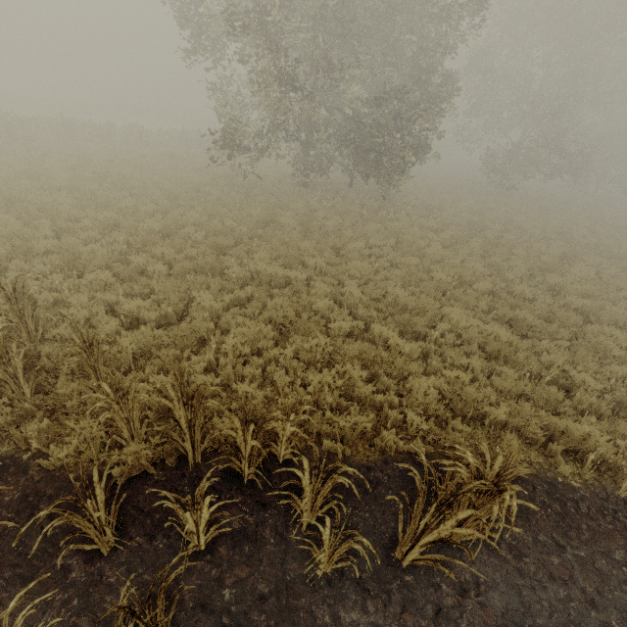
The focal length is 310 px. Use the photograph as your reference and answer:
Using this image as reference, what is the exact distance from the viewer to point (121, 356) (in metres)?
5.59

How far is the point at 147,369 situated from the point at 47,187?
13.1 m

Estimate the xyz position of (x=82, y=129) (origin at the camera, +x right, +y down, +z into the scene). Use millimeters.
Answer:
(-17984, -14319, 24438)

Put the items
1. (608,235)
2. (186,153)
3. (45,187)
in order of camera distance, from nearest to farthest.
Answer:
(45,187) → (608,235) → (186,153)

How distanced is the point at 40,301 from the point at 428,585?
27.9ft

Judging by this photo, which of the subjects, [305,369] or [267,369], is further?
[305,369]

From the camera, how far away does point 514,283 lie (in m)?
10.6

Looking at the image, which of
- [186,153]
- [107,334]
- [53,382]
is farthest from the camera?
[186,153]

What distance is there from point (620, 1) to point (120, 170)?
112ft

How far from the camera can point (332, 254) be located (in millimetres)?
10867

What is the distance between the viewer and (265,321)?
705 cm

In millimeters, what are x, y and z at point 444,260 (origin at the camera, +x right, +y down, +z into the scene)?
(5169, -2110, 12391)

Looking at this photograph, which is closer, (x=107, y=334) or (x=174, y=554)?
(x=174, y=554)

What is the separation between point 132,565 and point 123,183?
1700 centimetres

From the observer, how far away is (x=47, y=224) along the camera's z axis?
33.2 ft

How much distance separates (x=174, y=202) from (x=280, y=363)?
11.4m

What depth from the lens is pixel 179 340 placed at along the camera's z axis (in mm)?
6125

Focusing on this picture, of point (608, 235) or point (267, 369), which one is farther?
point (608, 235)

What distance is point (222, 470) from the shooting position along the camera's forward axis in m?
4.45

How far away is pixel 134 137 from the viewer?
2647 centimetres

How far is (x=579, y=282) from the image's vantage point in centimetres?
1158
